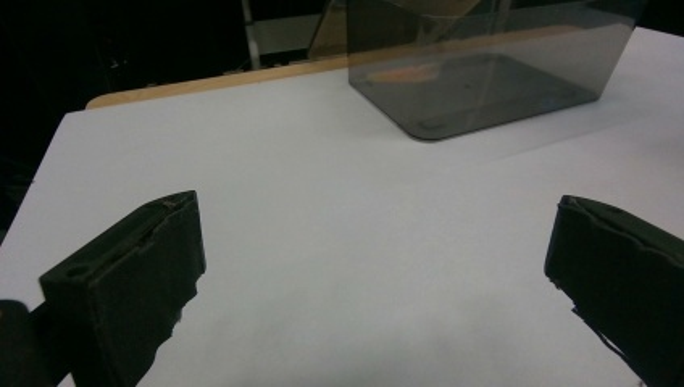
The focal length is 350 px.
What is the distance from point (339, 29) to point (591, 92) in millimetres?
278

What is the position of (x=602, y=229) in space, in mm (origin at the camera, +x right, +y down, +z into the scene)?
(51, 7, 68)

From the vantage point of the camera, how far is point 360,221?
22.8cm

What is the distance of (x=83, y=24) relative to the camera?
1123 mm

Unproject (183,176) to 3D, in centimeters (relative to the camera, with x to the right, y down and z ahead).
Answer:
(-12.4, -1.4, 27.2)

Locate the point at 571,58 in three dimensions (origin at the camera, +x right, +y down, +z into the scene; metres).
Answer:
(0.200, -0.118, 0.302)

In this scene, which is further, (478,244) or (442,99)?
(442,99)

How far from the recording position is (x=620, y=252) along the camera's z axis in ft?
0.217

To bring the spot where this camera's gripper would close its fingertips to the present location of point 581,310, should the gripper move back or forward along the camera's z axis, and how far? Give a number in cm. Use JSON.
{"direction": "back", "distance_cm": 3.4}

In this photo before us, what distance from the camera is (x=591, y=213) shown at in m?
0.071

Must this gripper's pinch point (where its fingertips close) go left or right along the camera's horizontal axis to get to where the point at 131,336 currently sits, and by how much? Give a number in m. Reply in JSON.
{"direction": "left", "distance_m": 0.047}

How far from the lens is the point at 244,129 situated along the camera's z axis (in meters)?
0.327

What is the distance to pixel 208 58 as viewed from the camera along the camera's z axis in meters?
1.559

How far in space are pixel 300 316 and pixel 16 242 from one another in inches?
7.70

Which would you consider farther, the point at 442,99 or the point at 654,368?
the point at 442,99

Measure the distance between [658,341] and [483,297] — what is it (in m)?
0.124

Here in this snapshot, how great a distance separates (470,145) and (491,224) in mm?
96

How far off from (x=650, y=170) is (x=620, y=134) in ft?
0.175

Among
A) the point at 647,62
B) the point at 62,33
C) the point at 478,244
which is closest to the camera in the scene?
the point at 478,244

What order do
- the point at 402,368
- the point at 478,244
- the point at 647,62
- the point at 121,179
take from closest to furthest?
the point at 402,368, the point at 478,244, the point at 121,179, the point at 647,62

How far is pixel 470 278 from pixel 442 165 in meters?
0.108

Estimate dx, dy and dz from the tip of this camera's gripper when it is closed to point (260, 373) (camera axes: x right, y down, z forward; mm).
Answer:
(-46, 73, 42)

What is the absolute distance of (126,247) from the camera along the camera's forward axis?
2.48 inches

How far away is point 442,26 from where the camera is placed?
24.0 cm

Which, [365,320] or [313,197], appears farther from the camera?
[313,197]

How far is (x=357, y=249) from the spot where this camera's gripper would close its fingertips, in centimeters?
10.0

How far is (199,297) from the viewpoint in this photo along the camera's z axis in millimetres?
187
